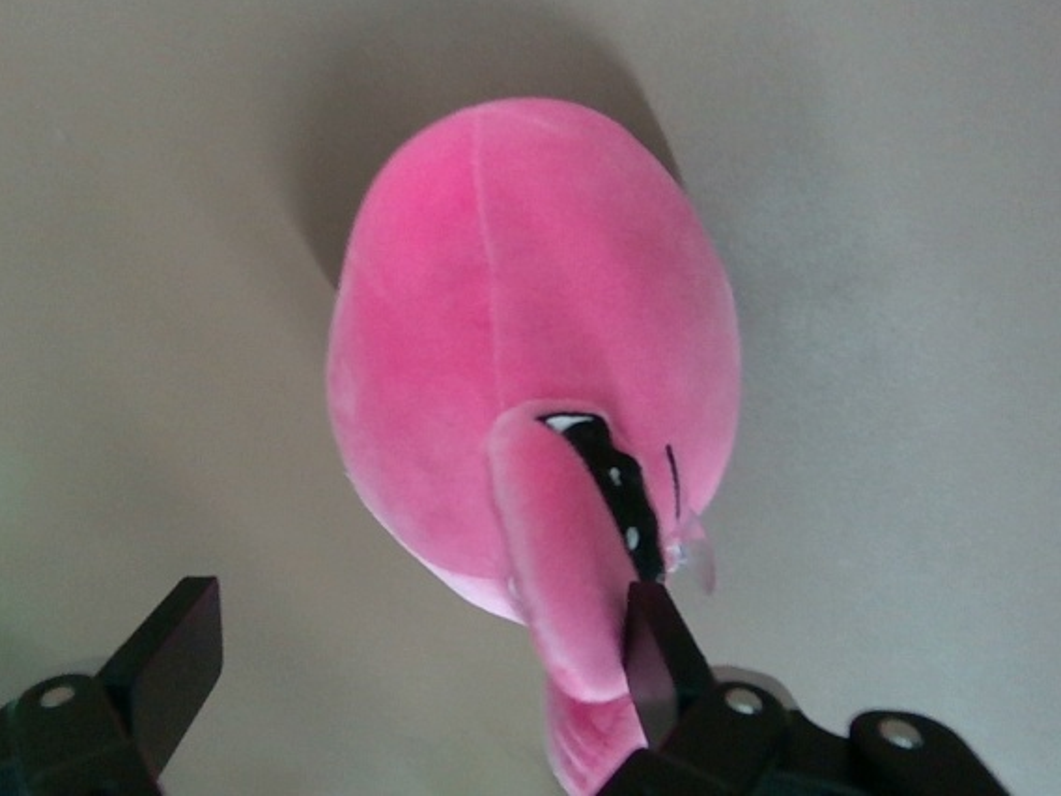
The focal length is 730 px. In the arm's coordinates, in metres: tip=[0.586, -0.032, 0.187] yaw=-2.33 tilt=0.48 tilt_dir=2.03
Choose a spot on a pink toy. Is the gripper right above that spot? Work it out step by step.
Pink toy: pixel (529, 369)
Going straight down, the gripper lands at: (454, 513)
Gap right in the picture ≈ 0.019 m
Gap up in the picture ≈ 0.043 m
Picture right, in the arm's axes = (cos(yaw), sin(yaw)) = (cos(-2.33), sin(-2.33)) = (-0.688, -0.725)
Picture up, in the arm's axes = (-sin(yaw), cos(yaw)) = (0.725, -0.688)
Move = gap right × picture right + gap up × picture up = 0.019 × (-0.688, -0.725) + 0.043 × (0.725, -0.688) = (0.018, -0.043) m
Goal = tip + move = (0.586, -0.032) + (0.018, -0.043) = (0.604, -0.075) m
Distance to move = √(0.018² + (-0.043)²) = 0.047 m
Lined up (within 0.02 m)? 0.047 ≥ 0.02, so no
